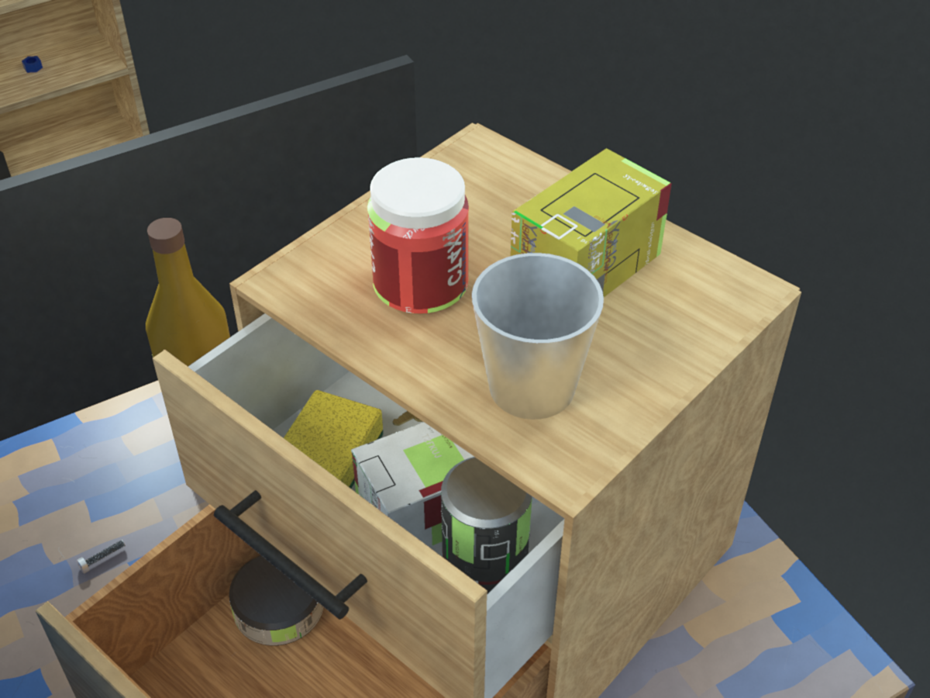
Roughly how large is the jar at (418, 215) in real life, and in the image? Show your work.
True size ≈ 11.7 cm
Edges: (418, 157), (418, 312)
Size in the image = 312 - 157 = 155 px
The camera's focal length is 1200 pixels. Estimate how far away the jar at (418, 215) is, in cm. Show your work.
Depth = focal length × true size / size in the image = 1200 × 11.7 / 155 = 90.6 cm
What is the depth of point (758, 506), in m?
2.222
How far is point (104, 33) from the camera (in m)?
2.872
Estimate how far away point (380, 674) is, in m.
1.081
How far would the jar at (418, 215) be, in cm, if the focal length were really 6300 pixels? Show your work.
Depth = focal length × true size / size in the image = 6300 × 11.7 / 155 = 475.5 cm
